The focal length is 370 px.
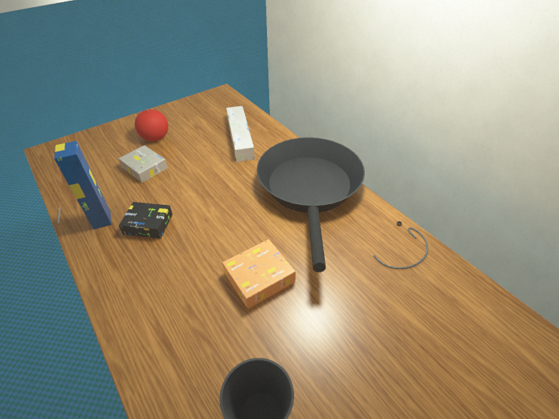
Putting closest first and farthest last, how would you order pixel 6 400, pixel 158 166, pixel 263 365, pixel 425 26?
pixel 263 365 → pixel 425 26 → pixel 158 166 → pixel 6 400

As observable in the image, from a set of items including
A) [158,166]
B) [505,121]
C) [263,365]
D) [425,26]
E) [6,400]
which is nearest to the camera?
[263,365]

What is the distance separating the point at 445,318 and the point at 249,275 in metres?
0.333

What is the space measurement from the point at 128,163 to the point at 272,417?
2.088ft

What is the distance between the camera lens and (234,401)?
0.488 m

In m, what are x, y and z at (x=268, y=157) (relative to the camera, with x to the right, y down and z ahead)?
(-0.025, -0.124, 0.866)

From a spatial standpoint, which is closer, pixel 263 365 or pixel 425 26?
pixel 263 365

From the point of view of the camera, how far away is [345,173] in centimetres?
86.6

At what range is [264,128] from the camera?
1012 mm

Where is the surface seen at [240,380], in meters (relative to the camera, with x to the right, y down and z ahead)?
(-0.051, 0.227, 0.488)

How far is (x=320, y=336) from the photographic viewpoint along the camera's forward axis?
0.587m

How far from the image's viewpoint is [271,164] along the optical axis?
2.862 feet

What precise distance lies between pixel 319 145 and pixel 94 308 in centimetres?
59.4

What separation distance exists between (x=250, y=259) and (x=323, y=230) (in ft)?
0.573

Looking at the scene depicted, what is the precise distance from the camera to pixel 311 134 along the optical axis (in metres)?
1.237

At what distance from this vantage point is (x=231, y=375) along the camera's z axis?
0.467m

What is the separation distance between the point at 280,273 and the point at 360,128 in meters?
0.565

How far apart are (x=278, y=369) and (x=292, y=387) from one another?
0.031m

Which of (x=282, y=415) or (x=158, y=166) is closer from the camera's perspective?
(x=282, y=415)

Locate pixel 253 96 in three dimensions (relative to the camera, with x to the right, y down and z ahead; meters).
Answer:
(-0.178, -0.769, 2.476)

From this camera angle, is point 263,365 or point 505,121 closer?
point 263,365

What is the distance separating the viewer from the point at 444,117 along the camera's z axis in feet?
2.607

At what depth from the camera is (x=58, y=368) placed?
1207 millimetres
